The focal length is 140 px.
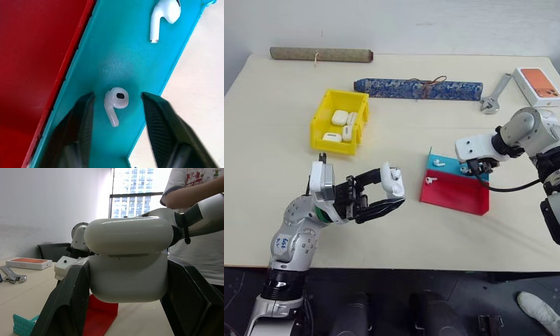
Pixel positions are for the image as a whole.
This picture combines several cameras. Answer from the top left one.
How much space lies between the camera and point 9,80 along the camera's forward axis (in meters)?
0.110

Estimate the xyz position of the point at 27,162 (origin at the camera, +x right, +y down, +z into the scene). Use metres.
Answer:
(-0.047, 0.045, 0.077)

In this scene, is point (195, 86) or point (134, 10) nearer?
point (134, 10)

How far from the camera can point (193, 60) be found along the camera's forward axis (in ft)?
0.418

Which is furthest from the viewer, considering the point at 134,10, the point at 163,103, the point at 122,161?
the point at 122,161

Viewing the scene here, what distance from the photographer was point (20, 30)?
104 mm

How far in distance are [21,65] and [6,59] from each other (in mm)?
12

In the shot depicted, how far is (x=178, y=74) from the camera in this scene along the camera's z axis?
0.126m

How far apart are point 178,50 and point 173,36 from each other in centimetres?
1.3

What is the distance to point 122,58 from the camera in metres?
0.104

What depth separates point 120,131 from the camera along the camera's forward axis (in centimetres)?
11.6

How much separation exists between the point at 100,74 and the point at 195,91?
10.4 cm

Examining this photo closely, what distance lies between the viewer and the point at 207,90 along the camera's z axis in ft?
0.474

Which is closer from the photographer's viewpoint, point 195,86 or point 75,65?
point 75,65

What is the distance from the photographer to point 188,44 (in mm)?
120

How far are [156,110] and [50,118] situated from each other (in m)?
0.064

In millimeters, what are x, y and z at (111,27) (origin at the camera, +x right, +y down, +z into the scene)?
(1, -39, 96)

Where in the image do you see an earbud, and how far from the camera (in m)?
(115, 103), 0.100 m
